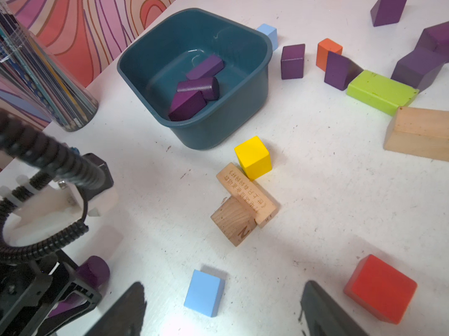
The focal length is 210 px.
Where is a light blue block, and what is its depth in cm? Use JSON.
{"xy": [204, 293], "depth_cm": 19.2}
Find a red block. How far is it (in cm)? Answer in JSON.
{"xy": [381, 288], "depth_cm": 14.5}
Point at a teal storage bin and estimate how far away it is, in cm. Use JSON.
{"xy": [257, 70], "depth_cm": 23.2}
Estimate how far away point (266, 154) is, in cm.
22.3
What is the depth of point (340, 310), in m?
0.074
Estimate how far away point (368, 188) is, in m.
0.205
